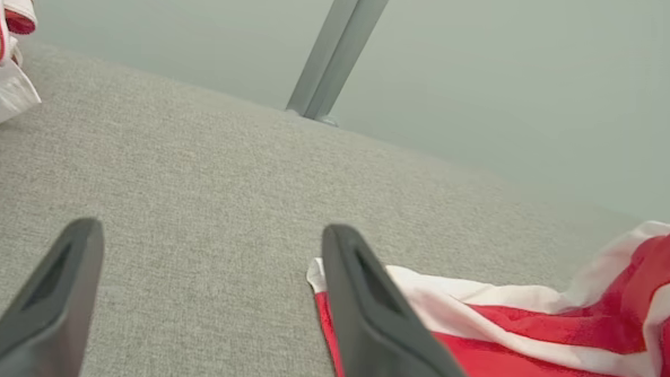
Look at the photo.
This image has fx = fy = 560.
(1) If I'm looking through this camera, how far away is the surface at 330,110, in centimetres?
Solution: 77.3cm
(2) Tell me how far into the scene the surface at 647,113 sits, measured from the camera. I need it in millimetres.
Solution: 908mm
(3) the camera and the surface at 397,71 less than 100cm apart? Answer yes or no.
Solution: Yes
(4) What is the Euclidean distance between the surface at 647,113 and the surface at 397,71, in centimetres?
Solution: 38.7cm
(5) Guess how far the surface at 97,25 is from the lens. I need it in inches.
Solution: 22.4in
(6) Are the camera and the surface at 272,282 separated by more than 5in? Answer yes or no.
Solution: Yes
